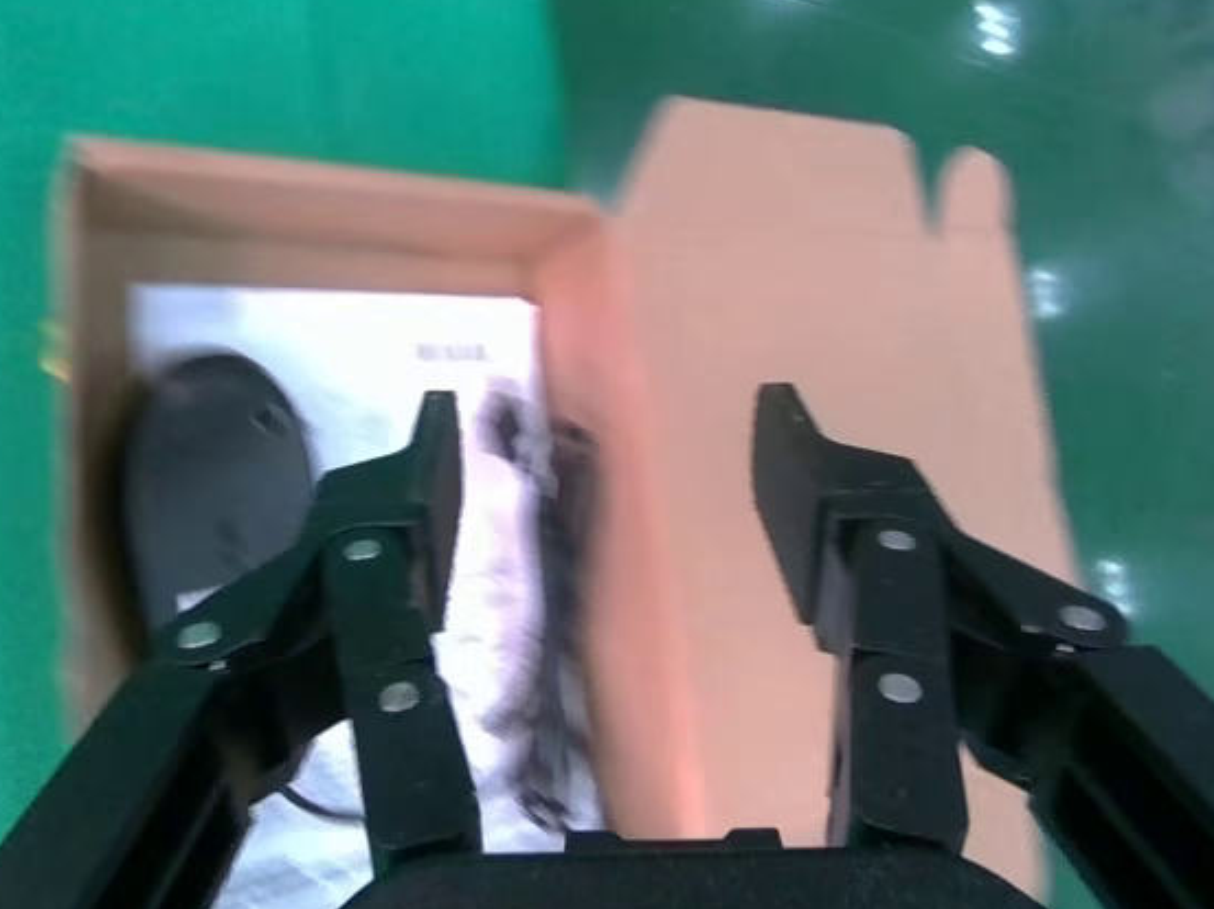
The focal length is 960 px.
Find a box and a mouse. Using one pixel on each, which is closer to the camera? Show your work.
Box: pixel (321, 205), depth ≈ 30.2 cm
Mouse: pixel (209, 479), depth ≈ 26.9 cm
Comparison: 26.9 < 30.2
Closer to the camera: mouse
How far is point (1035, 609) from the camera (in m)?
0.10
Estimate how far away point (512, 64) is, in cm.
39.8
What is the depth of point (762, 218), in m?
0.46
